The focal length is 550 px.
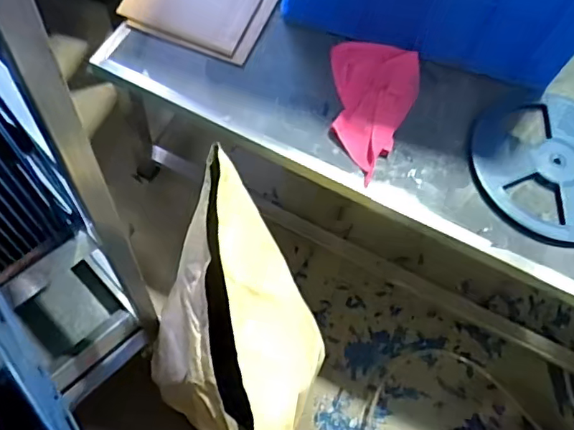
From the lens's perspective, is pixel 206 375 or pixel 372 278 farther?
pixel 372 278

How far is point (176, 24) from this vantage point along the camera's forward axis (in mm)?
1064

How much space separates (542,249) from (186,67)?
724mm

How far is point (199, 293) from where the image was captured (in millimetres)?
759

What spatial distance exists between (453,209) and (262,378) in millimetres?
458

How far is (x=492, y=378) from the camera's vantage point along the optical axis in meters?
1.294

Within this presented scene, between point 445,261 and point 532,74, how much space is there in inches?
19.90

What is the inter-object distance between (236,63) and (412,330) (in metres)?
0.738

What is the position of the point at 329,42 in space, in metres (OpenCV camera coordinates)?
(0.083, -0.338, 1.076)

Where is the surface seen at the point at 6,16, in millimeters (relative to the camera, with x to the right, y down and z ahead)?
(-179, -127, 348)

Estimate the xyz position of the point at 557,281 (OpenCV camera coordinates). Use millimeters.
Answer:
(454, 111, 929)

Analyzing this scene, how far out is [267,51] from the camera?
3.517 feet

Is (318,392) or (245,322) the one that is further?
(318,392)

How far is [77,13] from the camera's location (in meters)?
1.317

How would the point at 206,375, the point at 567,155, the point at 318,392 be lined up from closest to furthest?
1. the point at 206,375
2. the point at 567,155
3. the point at 318,392

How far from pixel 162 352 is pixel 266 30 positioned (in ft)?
2.119

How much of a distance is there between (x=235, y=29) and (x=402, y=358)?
0.814 m

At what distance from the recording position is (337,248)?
141.8 centimetres

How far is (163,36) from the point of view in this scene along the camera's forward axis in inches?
41.55

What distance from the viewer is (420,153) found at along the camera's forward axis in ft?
3.325

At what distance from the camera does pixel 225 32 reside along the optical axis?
3.516 ft

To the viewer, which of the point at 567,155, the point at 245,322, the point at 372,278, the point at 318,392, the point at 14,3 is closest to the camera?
the point at 14,3

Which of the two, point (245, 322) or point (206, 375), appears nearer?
point (206, 375)
